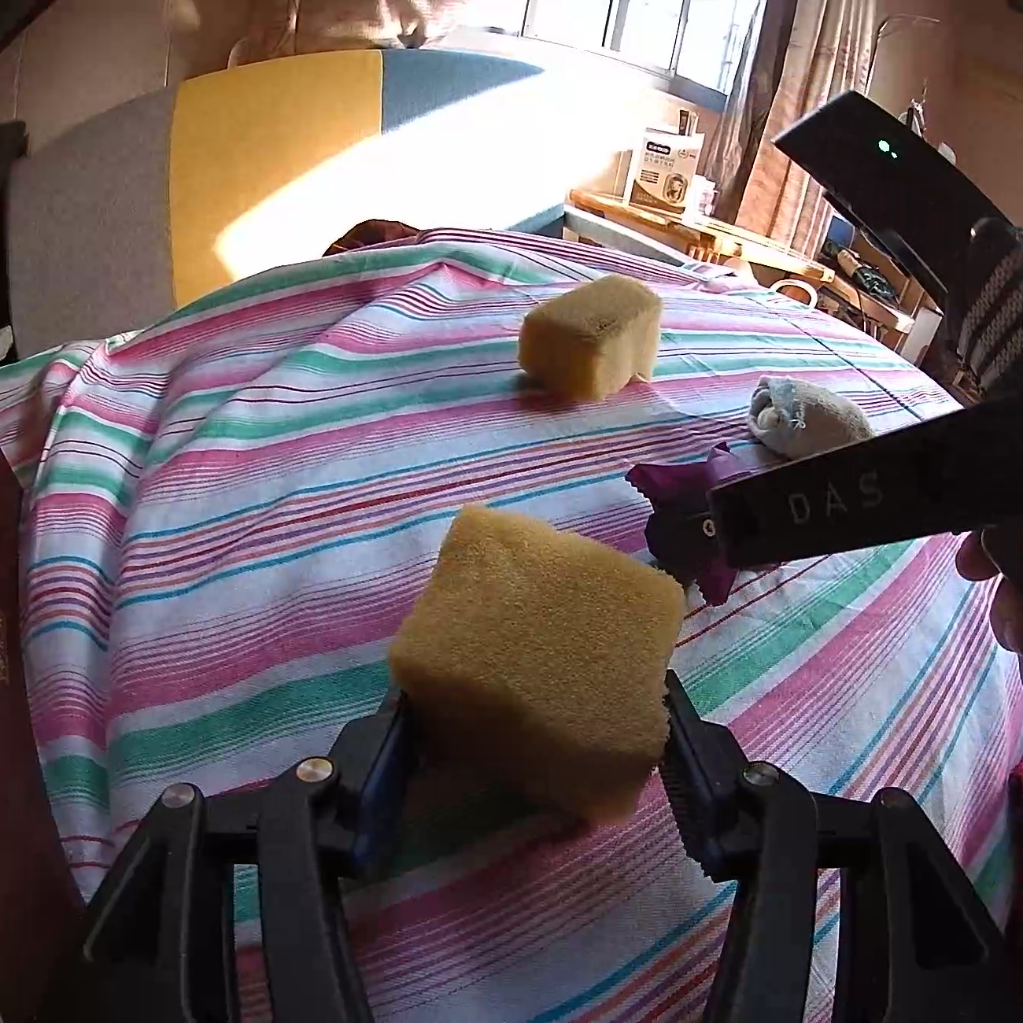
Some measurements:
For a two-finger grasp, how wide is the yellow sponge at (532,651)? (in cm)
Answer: Somewhere near 5.7 centimeters.
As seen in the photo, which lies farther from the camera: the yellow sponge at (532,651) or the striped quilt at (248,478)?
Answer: The striped quilt, I'd say.
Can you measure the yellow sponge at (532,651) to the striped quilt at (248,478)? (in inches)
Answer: My estimate is 5.6 inches.
